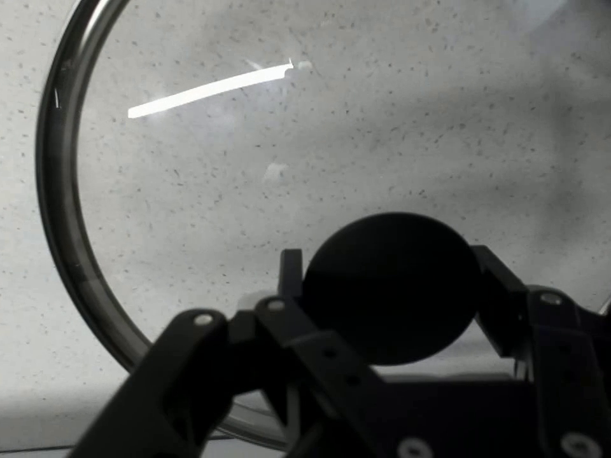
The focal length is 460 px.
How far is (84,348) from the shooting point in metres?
0.386

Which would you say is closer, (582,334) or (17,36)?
(582,334)

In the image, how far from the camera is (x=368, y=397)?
8.2cm

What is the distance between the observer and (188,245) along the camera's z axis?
1.083 feet

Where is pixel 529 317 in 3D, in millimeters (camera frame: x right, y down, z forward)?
(53, 21, 111)

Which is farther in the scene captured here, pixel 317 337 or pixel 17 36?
pixel 17 36

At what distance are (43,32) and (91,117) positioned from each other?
5.1 cm

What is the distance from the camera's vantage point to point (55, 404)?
423mm

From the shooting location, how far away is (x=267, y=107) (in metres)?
0.278

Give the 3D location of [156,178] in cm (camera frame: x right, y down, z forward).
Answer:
(-9.8, -3.3, 30.3)

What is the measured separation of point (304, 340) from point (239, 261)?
9.54 inches

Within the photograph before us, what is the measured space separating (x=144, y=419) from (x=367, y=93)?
231mm

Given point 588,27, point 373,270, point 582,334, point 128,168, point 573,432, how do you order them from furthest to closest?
point 128,168 → point 588,27 → point 373,270 → point 582,334 → point 573,432

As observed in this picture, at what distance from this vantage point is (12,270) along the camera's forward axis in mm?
344

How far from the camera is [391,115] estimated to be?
279 millimetres

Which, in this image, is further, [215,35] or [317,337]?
[215,35]

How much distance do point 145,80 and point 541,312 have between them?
24.3 centimetres

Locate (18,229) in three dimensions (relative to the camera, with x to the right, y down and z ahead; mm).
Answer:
(-202, 0, 325)

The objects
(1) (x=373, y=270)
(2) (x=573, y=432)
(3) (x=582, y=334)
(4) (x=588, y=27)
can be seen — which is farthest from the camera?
(4) (x=588, y=27)

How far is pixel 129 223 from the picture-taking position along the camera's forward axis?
32.1 centimetres

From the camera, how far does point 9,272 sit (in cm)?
34.5

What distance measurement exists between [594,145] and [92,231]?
334mm

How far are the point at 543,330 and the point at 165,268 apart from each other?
0.286 metres
